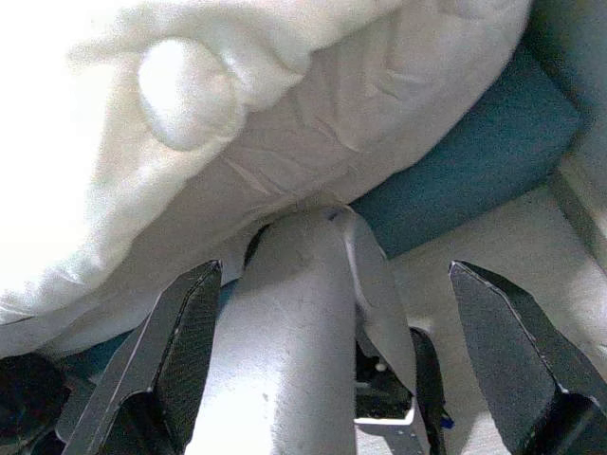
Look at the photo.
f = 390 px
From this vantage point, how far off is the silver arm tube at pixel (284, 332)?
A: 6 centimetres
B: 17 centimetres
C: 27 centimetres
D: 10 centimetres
B
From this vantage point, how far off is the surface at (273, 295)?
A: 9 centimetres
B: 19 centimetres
B
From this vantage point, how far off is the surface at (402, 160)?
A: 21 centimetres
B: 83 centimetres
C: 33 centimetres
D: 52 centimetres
C
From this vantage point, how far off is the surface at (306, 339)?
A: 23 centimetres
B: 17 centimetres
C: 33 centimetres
B
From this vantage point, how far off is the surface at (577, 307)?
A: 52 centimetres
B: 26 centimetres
A
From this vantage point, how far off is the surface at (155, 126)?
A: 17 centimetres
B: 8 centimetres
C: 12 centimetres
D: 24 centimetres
C
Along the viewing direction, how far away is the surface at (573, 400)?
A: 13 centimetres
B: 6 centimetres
B
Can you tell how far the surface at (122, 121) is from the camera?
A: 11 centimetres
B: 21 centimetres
A
